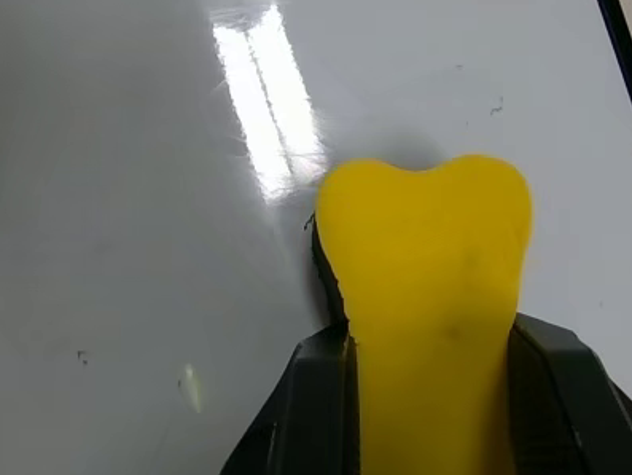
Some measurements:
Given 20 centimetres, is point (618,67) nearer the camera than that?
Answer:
yes
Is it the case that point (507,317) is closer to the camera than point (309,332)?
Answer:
yes
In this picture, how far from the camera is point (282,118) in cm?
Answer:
12.1 centimetres
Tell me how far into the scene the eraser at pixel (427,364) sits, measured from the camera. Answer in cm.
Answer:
8.8 centimetres
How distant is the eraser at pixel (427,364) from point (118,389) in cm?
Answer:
5.6 centimetres
